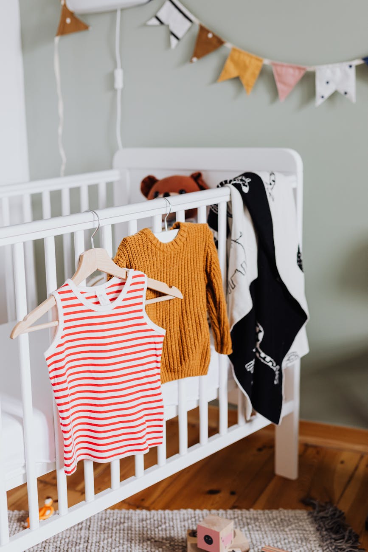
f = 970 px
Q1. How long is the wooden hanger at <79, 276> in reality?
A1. ~0.34 metres

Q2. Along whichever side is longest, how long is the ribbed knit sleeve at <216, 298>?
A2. ~0.29 metres

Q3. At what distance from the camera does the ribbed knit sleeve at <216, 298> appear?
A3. ~2.18 metres

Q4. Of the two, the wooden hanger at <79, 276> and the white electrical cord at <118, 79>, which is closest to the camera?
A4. the wooden hanger

